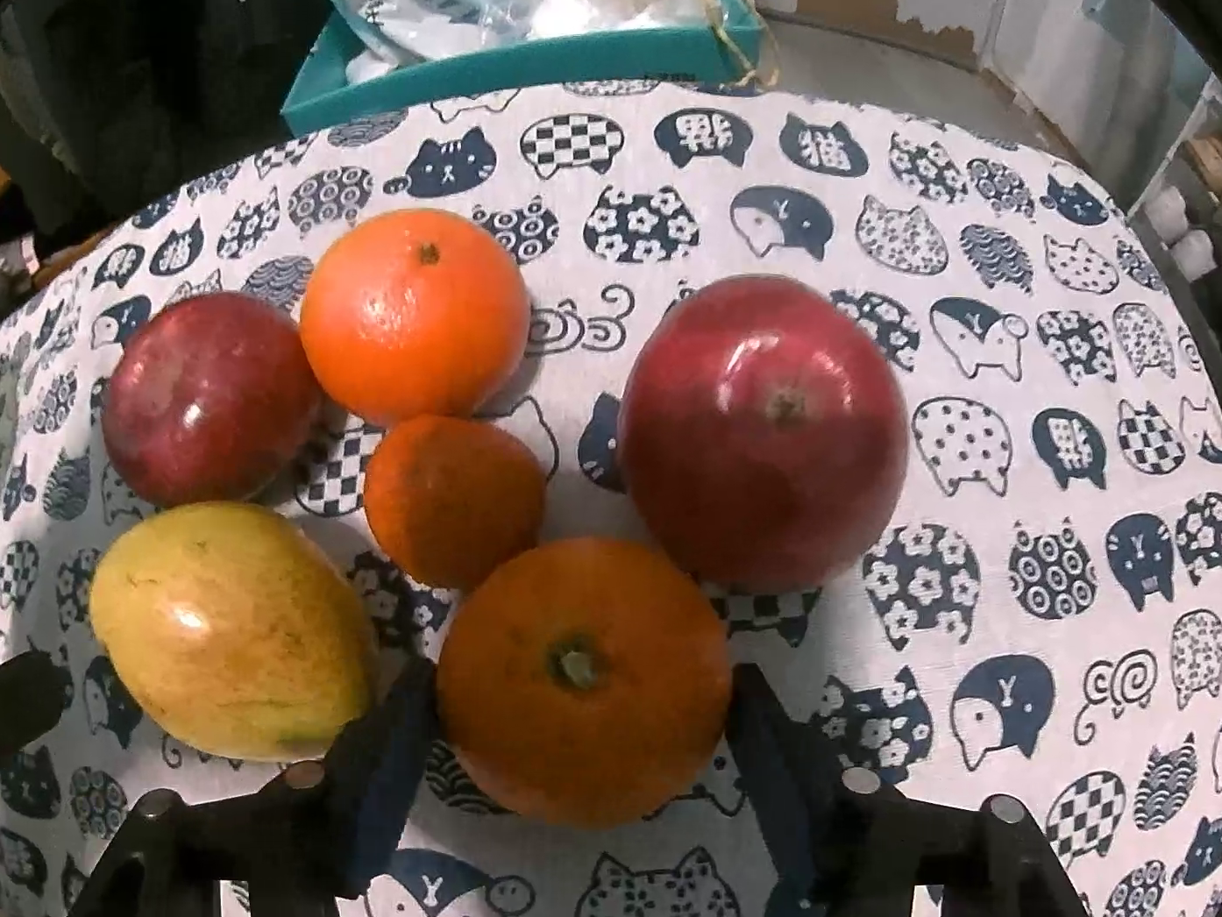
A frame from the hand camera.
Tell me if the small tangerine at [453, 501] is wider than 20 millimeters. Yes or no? Yes
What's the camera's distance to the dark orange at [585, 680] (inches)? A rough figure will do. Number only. 4
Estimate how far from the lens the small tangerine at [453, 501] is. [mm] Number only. 119
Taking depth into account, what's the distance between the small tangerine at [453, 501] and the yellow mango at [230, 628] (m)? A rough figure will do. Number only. 0.06
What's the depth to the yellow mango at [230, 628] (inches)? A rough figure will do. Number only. 4
